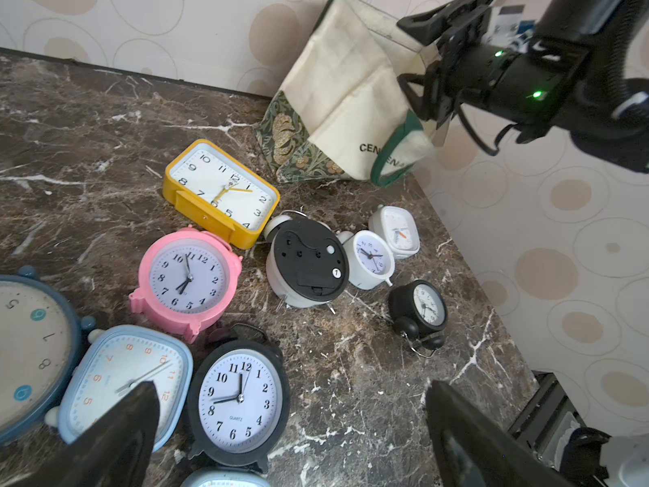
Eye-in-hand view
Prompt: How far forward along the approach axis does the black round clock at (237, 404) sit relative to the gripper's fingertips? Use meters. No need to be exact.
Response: 0.11 meters

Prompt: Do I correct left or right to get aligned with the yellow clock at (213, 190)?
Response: left

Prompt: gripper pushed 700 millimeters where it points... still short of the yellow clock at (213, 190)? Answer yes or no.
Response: no

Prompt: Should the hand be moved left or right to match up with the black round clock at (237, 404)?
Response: left

